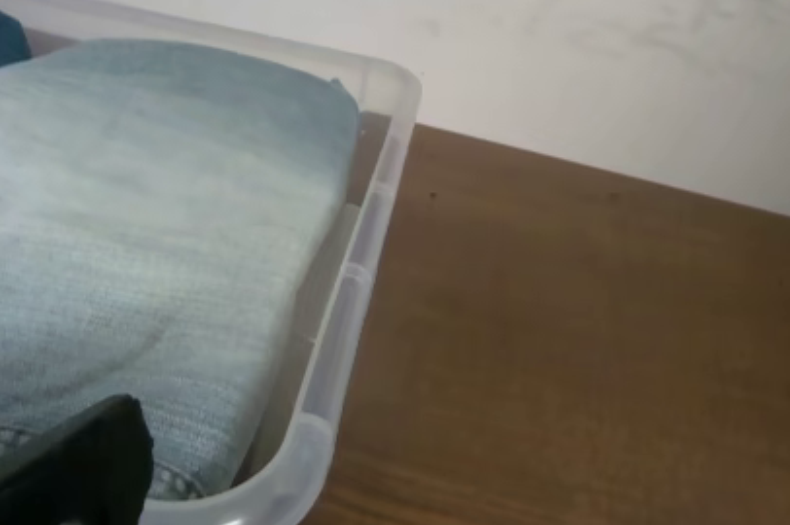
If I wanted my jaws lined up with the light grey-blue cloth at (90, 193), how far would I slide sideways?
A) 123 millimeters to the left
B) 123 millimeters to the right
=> A) 123 millimeters to the left
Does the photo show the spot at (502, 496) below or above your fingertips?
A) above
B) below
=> B) below
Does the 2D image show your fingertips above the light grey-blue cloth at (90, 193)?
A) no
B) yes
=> A) no
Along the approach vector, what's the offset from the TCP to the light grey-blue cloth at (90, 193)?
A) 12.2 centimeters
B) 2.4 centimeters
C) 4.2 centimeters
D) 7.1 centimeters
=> A) 12.2 centimeters
